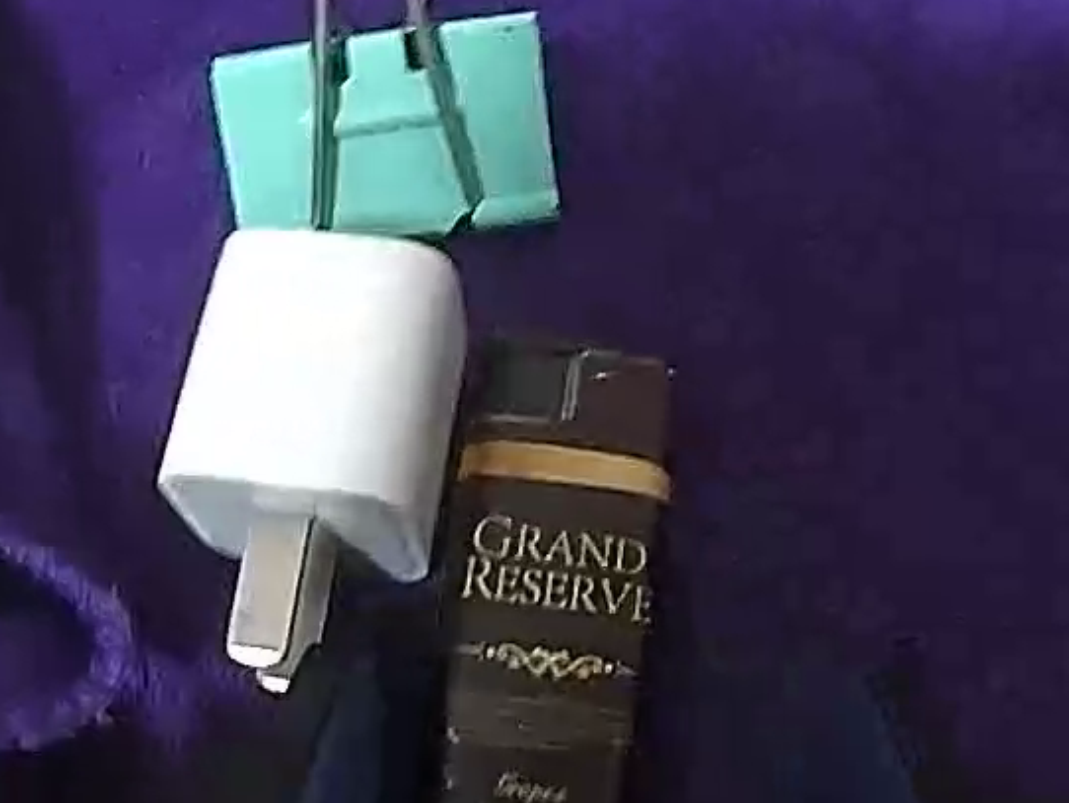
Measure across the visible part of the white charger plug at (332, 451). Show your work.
Physical size ≈ 2.7 cm
Edge pixels: (175, 419), (445, 475)
Size in pixels = √((445 - 175)² + (475 - 419)²) = 276 px
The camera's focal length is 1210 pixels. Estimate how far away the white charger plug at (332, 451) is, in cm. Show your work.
Depth = focal length · physical size / size in pixels = 1210 · 2.7 / 276 = 11.8 cm
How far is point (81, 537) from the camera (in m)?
0.117
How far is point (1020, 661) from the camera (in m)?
0.129
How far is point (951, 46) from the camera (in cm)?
17.4
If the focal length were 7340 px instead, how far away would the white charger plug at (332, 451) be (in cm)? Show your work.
Depth = focal length · physical size / size in pixels = 7340 · 2.7 / 276 = 71.8 cm
